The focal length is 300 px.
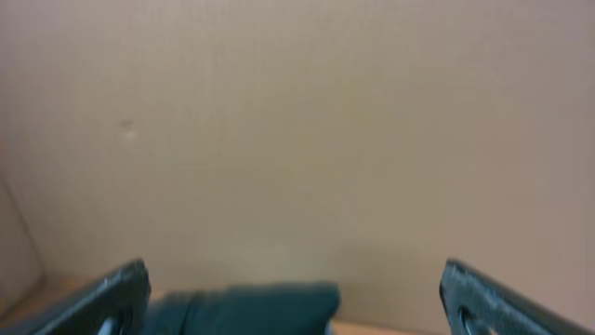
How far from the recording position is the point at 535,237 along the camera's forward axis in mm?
297

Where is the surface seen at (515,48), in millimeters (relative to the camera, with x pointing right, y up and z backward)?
(157, 86, -215)

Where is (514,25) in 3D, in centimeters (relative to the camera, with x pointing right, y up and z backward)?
(15.1, 10.0, -20.8)

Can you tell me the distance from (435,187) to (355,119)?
10.2cm

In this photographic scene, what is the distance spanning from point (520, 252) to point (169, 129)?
1.223 ft

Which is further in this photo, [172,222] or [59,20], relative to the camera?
[172,222]

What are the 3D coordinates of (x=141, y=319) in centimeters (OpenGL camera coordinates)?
(-4.8, -4.6, -9.1)

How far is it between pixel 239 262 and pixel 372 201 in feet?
0.591

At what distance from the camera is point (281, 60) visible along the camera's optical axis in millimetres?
241

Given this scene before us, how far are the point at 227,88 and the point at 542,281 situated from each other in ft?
1.260

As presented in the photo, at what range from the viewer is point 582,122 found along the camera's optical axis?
0.235m

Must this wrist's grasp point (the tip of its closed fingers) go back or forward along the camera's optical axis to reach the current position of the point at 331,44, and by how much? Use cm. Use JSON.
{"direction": "forward", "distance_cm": 13.4}

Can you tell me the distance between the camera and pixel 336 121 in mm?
260

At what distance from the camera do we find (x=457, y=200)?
0.936ft

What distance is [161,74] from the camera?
0.856 feet

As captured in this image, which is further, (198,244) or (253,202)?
(198,244)

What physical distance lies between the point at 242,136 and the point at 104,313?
0.215 meters

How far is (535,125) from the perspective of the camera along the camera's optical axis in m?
0.241

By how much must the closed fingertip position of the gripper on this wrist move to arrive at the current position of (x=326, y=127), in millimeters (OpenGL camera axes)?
(26, 69, -169)

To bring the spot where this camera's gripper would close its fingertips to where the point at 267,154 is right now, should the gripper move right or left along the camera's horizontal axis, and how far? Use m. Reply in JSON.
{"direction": "left", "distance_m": 0.028}

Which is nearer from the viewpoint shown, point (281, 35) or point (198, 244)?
point (281, 35)

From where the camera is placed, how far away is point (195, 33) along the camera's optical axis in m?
0.240

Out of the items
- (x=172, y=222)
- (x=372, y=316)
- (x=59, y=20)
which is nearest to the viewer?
(x=59, y=20)

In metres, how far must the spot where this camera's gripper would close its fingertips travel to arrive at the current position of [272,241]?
0.253

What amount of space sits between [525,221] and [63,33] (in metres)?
0.453

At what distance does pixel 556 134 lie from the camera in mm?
242

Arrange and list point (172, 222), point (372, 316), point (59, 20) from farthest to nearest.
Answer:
point (372, 316) > point (172, 222) > point (59, 20)
